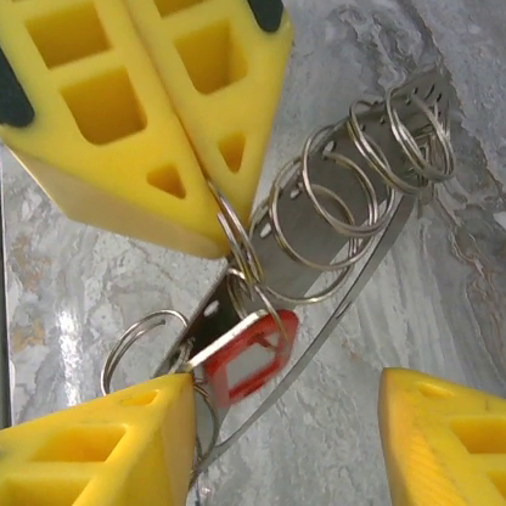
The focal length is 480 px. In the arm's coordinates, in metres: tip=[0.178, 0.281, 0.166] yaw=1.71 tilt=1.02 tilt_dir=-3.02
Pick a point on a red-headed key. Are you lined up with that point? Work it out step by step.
Red-headed key: pixel (243, 353)
Spot straight below the gripper: (282, 468)
Gap right in the image ≈ -0.009 m
Gap up in the image ≈ 0.009 m
Image right, in the arm's axes = (cos(yaw), sin(yaw)) = (cos(1.71), sin(1.71)) = (-0.139, 0.990)
Image up, in the arm's axes = (-sin(yaw), cos(yaw)) = (-0.990, -0.139)
Move = gap right × image right + gap up × image up = -0.009 × (-0.139, 0.990) + 0.009 × (-0.990, -0.139) = (-0.008, -0.010) m
Goal = tip + move = (0.178, 0.281) + (-0.008, -0.010) = (0.170, 0.271) m
Distance to move = √((-0.008)² + (-0.010)²) = 0.013 m
Lined up (within 0.02 m)? 0.013 < 0.02, so yes
